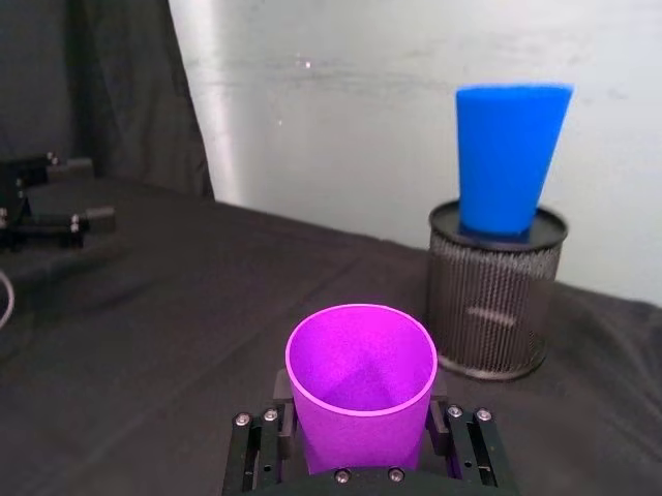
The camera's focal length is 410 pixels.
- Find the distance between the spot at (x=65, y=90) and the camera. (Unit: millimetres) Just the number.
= 711
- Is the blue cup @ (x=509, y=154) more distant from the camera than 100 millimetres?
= Yes
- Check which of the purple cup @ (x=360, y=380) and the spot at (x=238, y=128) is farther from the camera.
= spot at (x=238, y=128)
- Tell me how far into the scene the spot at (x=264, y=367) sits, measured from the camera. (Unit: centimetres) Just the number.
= 28.9
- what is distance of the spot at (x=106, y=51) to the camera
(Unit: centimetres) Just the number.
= 75.0
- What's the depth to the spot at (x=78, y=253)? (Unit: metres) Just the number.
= 0.467
